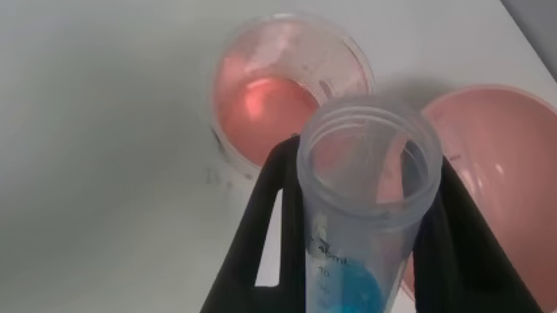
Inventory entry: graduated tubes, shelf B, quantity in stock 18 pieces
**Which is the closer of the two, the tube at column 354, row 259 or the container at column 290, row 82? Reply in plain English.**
the tube

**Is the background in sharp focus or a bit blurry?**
A bit blurry

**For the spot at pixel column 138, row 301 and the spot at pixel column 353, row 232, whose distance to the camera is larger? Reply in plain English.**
The spot at pixel column 138, row 301 sits farther back.

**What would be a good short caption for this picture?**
Gripper holding a clear tube

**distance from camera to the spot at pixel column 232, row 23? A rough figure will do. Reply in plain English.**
Maybe 31 cm.

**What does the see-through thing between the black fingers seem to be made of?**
Clear plastic

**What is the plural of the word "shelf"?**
The plural of "shelf" is "shelves".

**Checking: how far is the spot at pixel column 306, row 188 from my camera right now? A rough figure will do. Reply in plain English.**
Looks like 10 cm.

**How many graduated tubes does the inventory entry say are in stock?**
The entry lists 18 pieces in stock.

